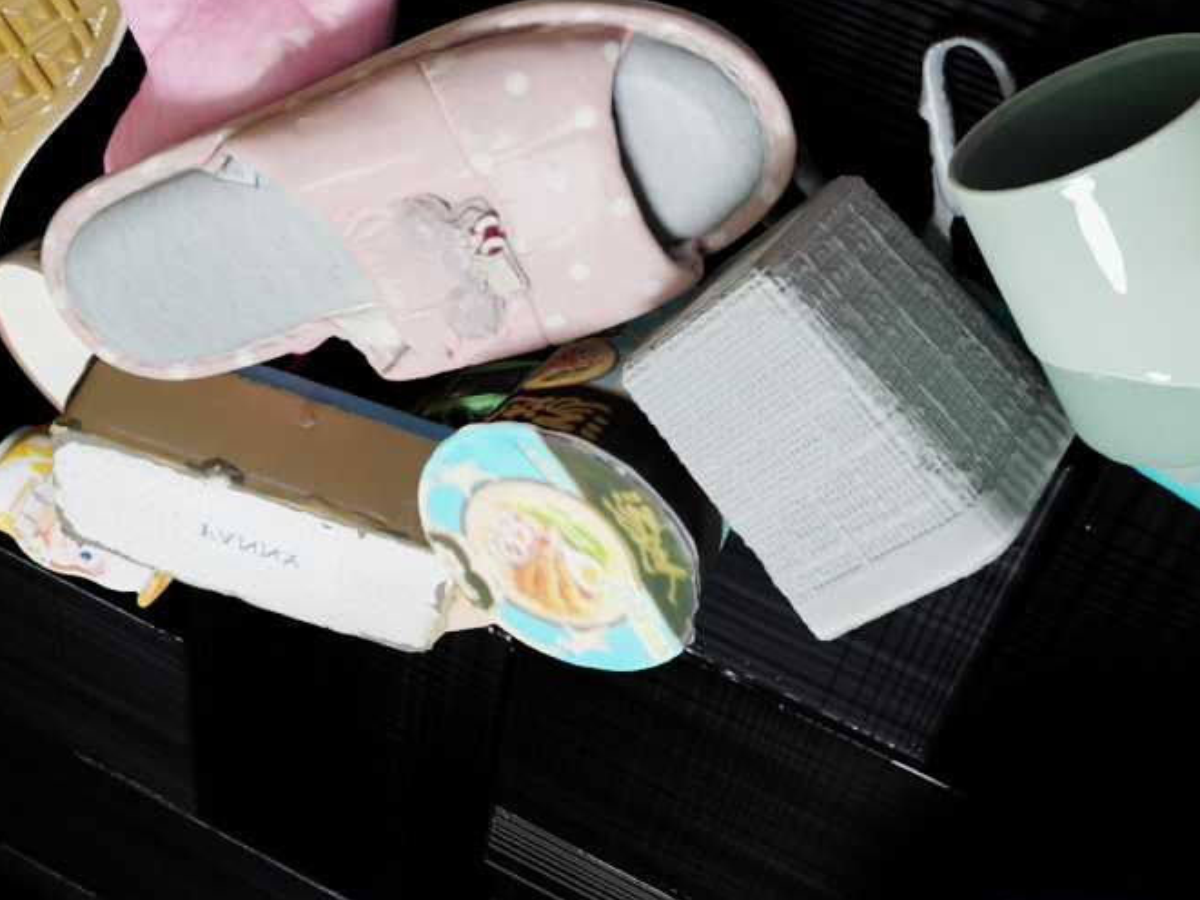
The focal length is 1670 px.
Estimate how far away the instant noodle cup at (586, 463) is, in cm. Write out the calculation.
Opposite edges: (637, 318), (634, 671)
Actual size ≈ 13.0 cm
Size in pixels = sqrt((637 - 634)^2 + (671 - 318)^2) = 353 px
Depth = focal length * actual size / size in pixels = 1670 * 13.0 / 353 = 61.5 cm
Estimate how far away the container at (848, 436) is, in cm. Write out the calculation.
Opposite edges: (737, 255), (982, 568)
Actual size ≈ 13.1 cm
Size in pixels = sqrt((982 - 737)^2 + (568 - 255)^2) = 397 px
Depth = focal length * actual size / size in pixels = 1670 * 13.1 / 397 = 55.1 cm
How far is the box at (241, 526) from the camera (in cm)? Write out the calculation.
Opposite edges: (51, 477), (485, 618)
Actual size ≈ 18.5 cm
Size in pixels = sqrt((485 - 51)^2 + (618 - 477)^2) = 456 px
Depth = focal length * actual size / size in pixels = 1670 * 18.5 / 456 = 67.8 cm
